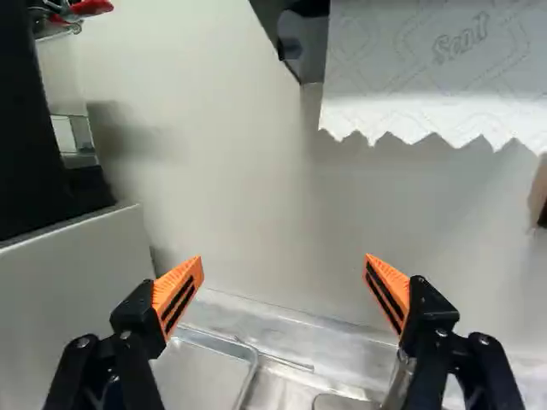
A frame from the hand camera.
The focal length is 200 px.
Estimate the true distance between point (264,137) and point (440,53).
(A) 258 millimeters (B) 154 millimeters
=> (A) 258 millimeters
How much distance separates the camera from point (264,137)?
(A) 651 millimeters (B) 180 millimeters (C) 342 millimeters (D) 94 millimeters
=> (C) 342 millimeters
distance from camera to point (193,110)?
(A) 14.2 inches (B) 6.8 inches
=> (A) 14.2 inches
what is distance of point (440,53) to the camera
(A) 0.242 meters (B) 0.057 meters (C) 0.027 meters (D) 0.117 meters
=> (D) 0.117 meters
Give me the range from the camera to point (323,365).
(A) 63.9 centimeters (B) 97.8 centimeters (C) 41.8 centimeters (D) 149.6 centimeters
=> (C) 41.8 centimeters
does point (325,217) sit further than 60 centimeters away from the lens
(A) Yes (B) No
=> (B) No
